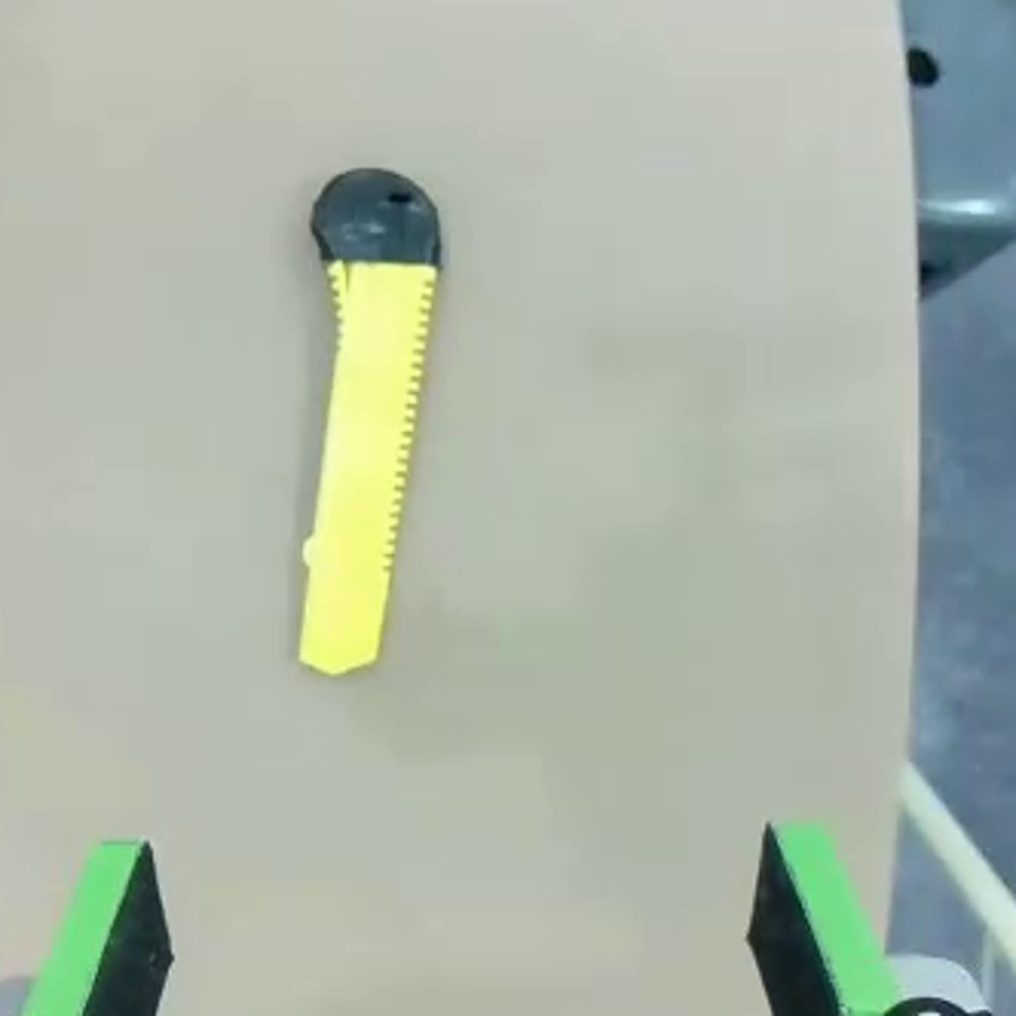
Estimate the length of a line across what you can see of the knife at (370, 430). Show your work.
True span ≈ 14.5 cm
Edge pixels: (363, 669), (378, 171)
Span in the image = sqrt((378 - 363)^2 + (669 - 171)^2) = 498 px
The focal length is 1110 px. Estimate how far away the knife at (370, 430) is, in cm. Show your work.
Distance = focal length * true span / span in the image = 1110 * 14.5 / 498 = 32.3 cm
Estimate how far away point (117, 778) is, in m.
0.33
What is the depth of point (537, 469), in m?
0.33
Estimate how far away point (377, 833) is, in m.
0.33
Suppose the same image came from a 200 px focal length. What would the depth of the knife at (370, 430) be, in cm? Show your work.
Distance = focal length * true span / span in the image = 200 * 14.5 / 498 = 5.8 cm
